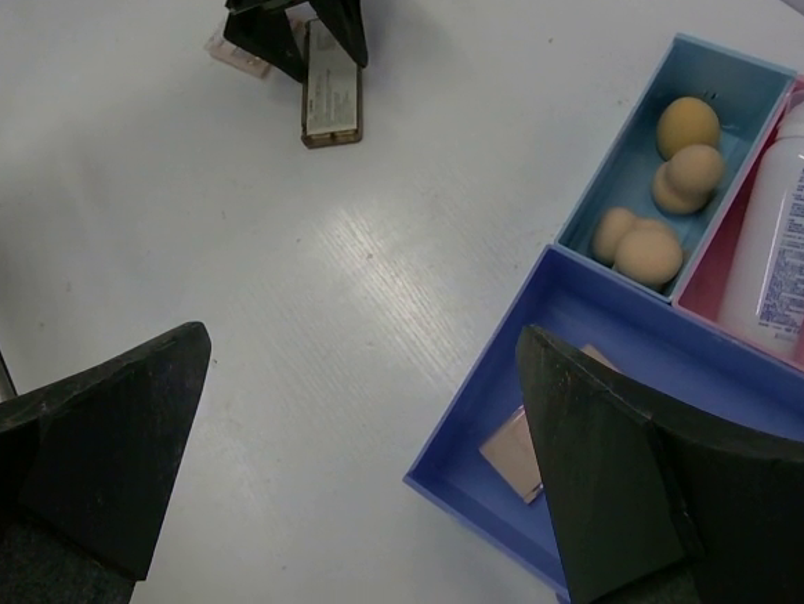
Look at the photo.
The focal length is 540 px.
To slide the white bottle located at [766, 299] to the nearest side edge of the photo, which way should it move, left or right? Right.
For someone behind the camera facing the same way, is the white bottle located at [766, 299] on their right-hand side? Yes.
